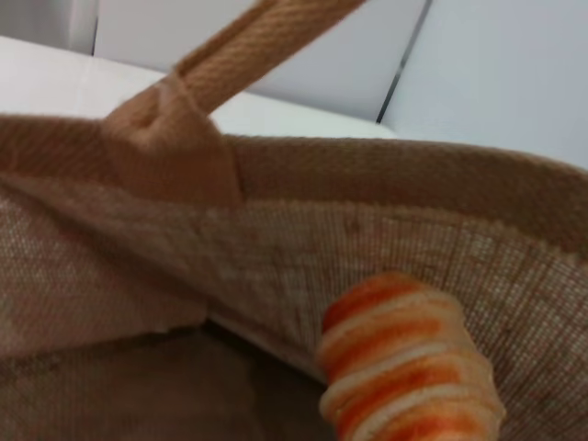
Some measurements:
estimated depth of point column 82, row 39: 69.2 centimetres
